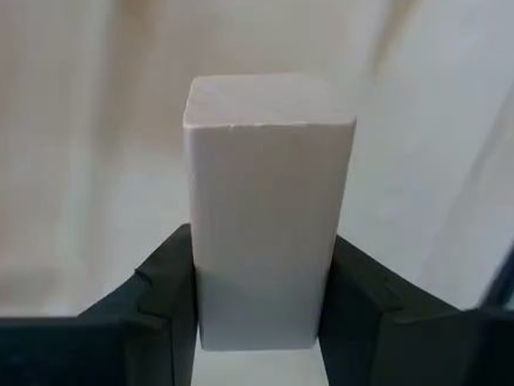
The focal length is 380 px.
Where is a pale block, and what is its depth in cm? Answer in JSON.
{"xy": [267, 127], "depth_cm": 6.2}
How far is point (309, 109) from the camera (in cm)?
6.8
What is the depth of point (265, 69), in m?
0.144
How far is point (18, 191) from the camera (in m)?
0.144
